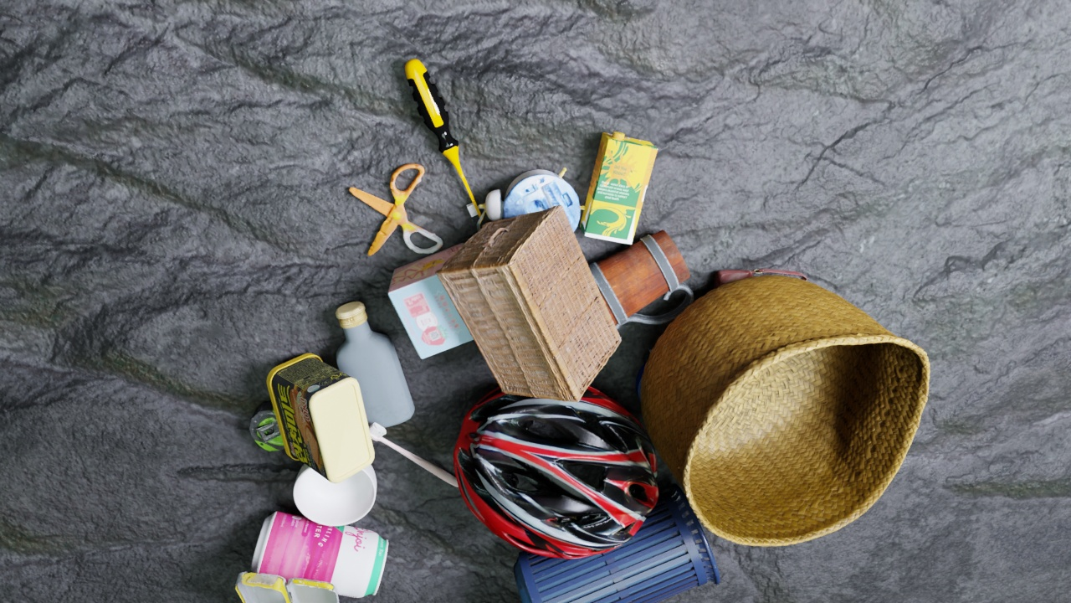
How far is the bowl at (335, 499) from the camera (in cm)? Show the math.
Endpoints: (293, 495), (376, 495)
Physical size ≈ 10.9 cm
Size in pixels = 376 − 293 = 83 px
Focal length ≈ 770 px
Distance from the camera = focal length × physical size ÷ size in pixels = 770 × 10.9 ÷ 83 = 101.1 cm
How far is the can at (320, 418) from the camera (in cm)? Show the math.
Endpoints: (303, 354), (339, 482)
Physical size ≈ 16.1 cm
Size in pixels = √((339 − 303)² + (482 − 354)²) = 133 px
Distance from the camera = focal length × physical size ÷ size in pixels = 770 × 16.1 ÷ 133 = 93.2 cm
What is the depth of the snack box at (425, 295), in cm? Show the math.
Endpoints: (419, 259), (454, 348)
Physical size ≈ 11.2 cm
Size in pixels = √((454 − 419)² + (348 − 259)²) = 96 px
Distance from the camera = focal length × physical size ÷ size in pixels = 770 × 11.2 ÷ 96 = 89.8 cm
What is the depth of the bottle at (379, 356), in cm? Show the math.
Endpoints: (338, 306), (404, 422)
Physical size ≈ 16.4 cm
Size in pixels = √((404 − 338)² + (422 − 306)²) = 133 px
Distance from the camera = focal length × physical size ÷ size in pixels = 770 × 16.4 ÷ 133 = 94.9 cm
